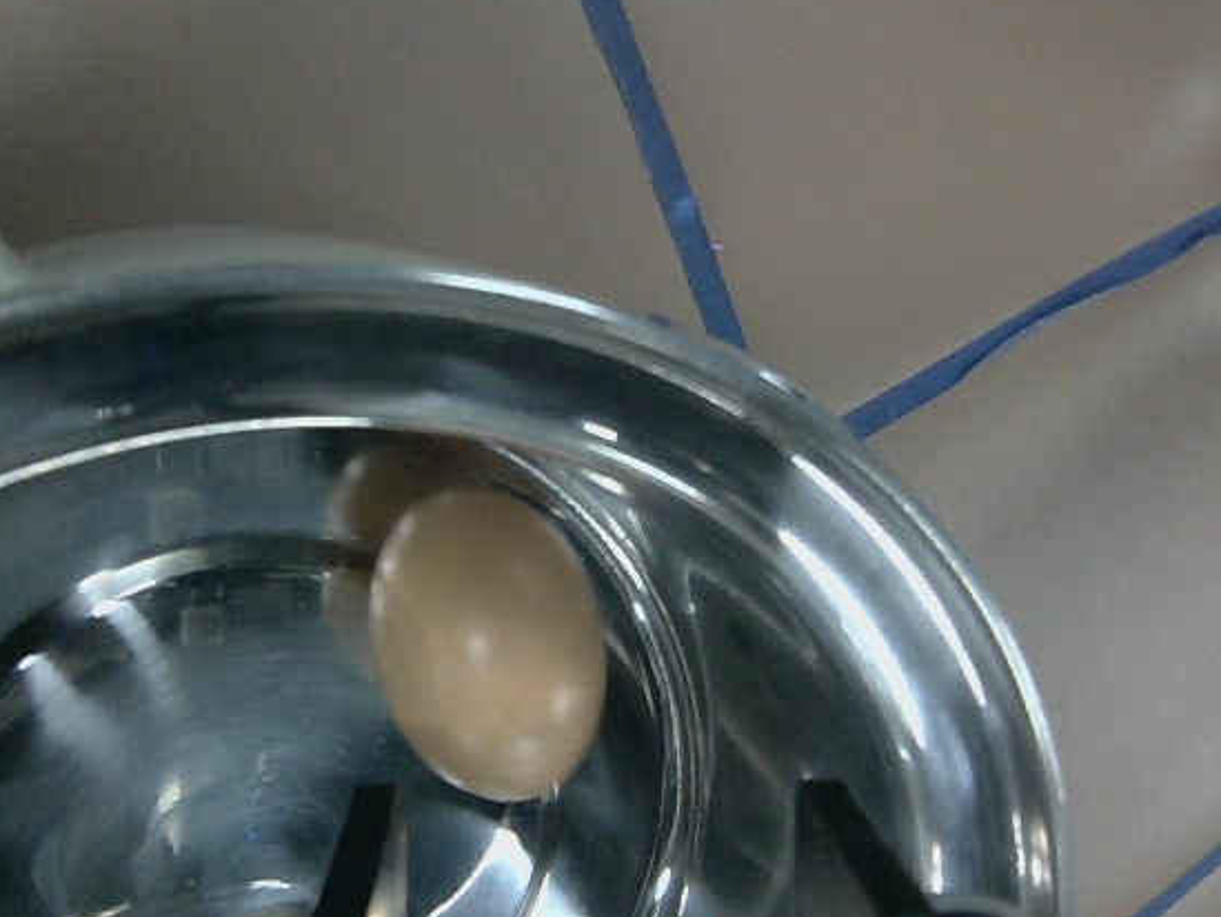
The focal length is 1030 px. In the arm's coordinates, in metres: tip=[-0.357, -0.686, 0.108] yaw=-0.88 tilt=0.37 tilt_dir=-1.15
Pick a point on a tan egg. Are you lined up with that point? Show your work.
Tan egg: at (489, 636)
Where the gripper would land: (541, 773)
Offset right in the picture ≈ -0.007 m
Offset up in the picture ≈ 0.024 m
Picture right, in the arm's axes = (cos(yaw), sin(yaw)) = (cos(-0.88), sin(-0.88)) = (0.637, -0.771)
Picture up, in the arm's axes = (-sin(yaw), cos(yaw)) = (0.771, 0.637)
Move = offset right × picture right + offset up × picture up = -0.007 × (0.637, -0.771) + 0.024 × (0.771, 0.637) = (0.014, 0.021) m
Goal = tip + move = (-0.357, -0.686) + (0.014, 0.021) = (-0.343, -0.665) m
Distance to move = √(0.014² + 0.021²) = 0.025 m
Lined up (within 0.02 m)? 0.025 ≥ 0.02, so no
